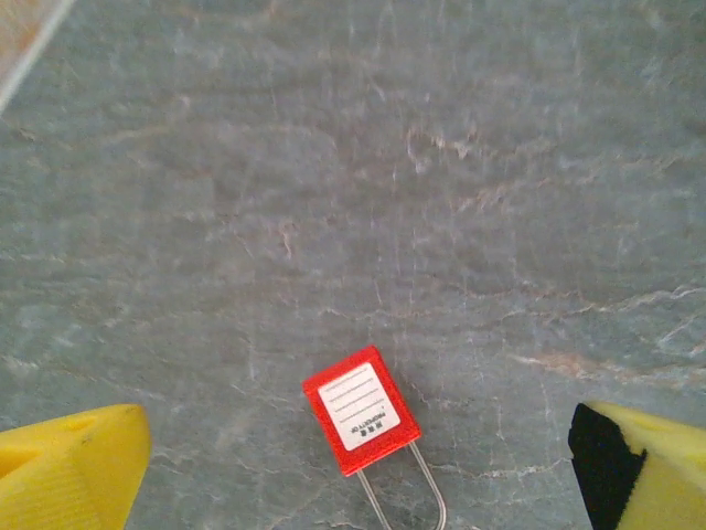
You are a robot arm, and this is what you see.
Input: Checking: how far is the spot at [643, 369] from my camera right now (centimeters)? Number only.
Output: 20.1
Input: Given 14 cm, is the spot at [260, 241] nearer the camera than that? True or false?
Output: False.
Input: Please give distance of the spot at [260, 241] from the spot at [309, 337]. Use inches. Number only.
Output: 2.4
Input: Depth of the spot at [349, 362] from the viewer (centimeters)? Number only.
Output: 20.0
